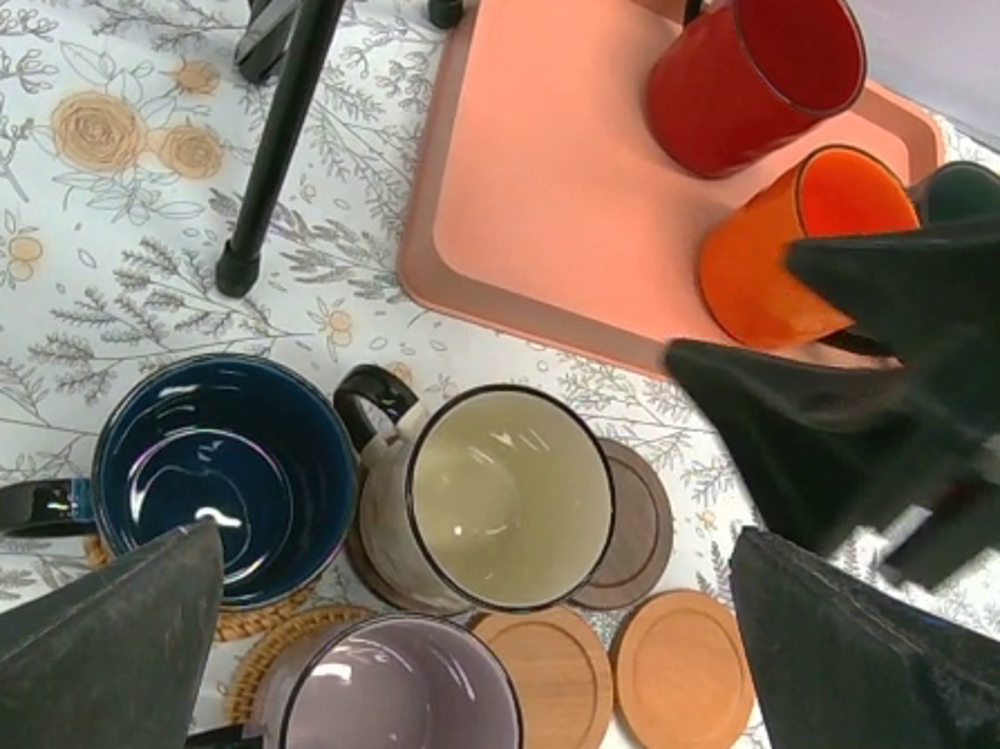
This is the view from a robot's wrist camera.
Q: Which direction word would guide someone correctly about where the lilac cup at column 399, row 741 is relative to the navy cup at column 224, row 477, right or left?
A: Right.
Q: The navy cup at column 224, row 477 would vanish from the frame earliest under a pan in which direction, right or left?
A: Right.
